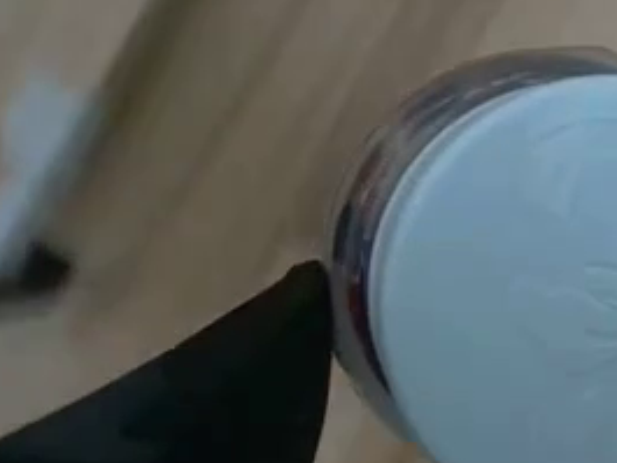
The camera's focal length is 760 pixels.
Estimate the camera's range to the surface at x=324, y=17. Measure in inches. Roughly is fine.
9 inches
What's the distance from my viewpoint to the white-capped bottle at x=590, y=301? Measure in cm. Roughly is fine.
7 centimetres
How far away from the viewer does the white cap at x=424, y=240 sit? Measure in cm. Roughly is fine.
7 centimetres
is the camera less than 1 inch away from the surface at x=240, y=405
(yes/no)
no
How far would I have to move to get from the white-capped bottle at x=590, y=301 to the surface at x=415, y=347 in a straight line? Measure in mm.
18 millimetres
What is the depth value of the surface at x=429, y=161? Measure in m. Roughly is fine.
0.07 metres
